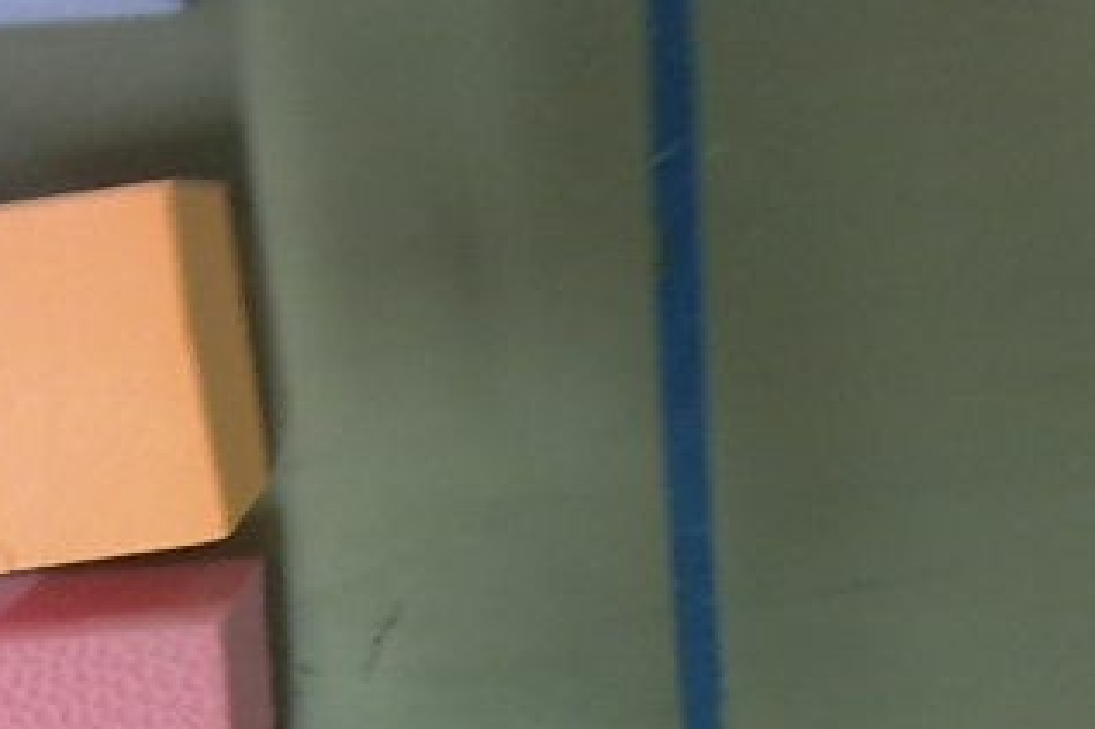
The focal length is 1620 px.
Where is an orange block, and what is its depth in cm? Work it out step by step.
Location: (46, 381)
Endpoints: (17, 206), (69, 562)
Apparent size = sqrt((69 - 17)^2 + (562 - 206)^2) = 360 px
Physical size: about 6.0 cm
Depth = focal length * physical size / apparent size = 1620 * 6.0 / 360 = 27.0 cm
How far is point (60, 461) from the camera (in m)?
0.273
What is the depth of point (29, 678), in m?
0.283
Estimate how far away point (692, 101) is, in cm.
33.0
